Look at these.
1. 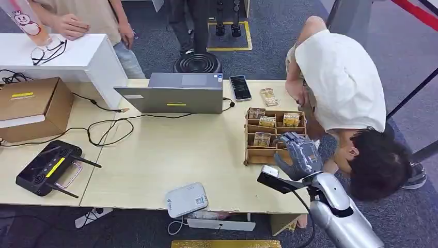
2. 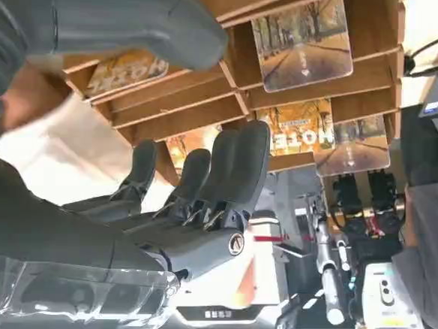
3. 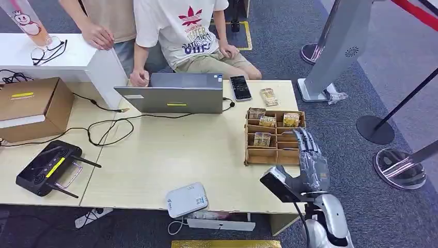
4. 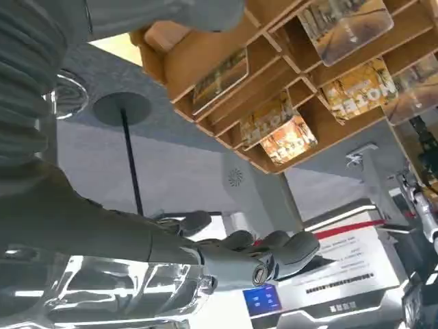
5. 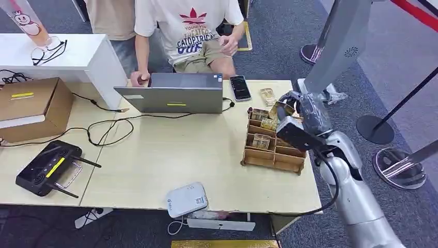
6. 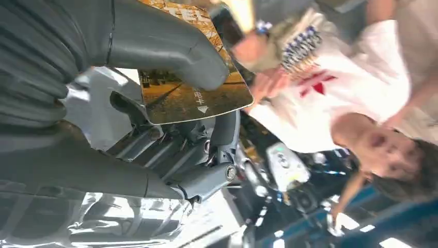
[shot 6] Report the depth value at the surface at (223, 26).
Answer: roughly 52.4 cm
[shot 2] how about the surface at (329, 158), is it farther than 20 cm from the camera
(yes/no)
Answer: yes
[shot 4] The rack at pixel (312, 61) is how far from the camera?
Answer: roughly 23.6 cm
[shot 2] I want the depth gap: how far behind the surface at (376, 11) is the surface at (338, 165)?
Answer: roughly 5.9 cm
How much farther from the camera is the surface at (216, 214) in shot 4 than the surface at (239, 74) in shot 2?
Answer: 386.5 cm
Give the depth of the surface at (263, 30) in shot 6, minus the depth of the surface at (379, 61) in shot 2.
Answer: 40.3 cm
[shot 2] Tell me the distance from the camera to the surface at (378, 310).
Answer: roughly 170.9 cm
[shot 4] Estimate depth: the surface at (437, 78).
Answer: roughly 23.3 cm
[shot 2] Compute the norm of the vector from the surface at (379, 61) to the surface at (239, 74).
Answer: roughly 9.4 cm
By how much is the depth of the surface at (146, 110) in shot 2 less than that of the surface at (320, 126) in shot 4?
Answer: 6.0 cm
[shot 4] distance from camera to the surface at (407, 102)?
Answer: roughly 24.7 cm
